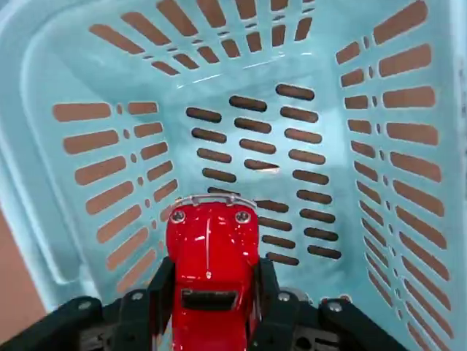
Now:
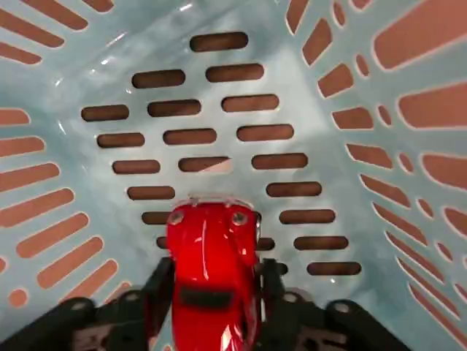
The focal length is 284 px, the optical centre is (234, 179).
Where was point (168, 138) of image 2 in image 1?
[242, 143]
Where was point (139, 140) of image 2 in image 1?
[222, 138]
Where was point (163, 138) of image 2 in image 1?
[239, 142]
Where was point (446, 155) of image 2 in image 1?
[406, 208]
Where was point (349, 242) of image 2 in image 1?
[339, 237]
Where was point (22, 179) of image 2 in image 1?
[155, 151]
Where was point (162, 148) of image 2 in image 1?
[236, 148]
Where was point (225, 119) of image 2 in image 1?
[284, 142]
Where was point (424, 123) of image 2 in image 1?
[401, 192]
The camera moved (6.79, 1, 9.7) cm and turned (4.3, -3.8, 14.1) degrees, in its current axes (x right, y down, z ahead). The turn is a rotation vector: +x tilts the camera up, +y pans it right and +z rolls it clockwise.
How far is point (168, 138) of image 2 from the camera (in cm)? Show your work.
Same point in image 1: (242, 143)
Lens distortion: small
Corrected for the turn = (242, 143) rotated by (-4.3, 3.8, -14.1) degrees = (254, 161)
Disparity in x = 254 − 168 = 86 px
Pixels from centre = 254 − 234 = 20 px
Depth = (focal length × move right − pixels from centre × move ahead) / disparity = (284 × 6.79 − 20 × 9.7) / 86 = (1928.36 − 194) / 86 = 1734.36 / 86 = 20.2 cm
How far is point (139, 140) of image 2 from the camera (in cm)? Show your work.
Same point in image 1: (222, 138)
Lens distortion: small
Corrected for the turn = (222, 138) rotated by (-4.3, 3.8, -14.1) degrees = (234, 161)
Disparity in x = 234 − 139 = 95 px
Pixels from centre = 234 − 234 = 0 px
Depth = (focal length × move right − pixels from centre × move ahead) / disparity = (284 × 6.79 − 0 × 9.7) / 95 = (1928.36 − 0) / 95 = 1928.36 / 95 = 20.3 cm
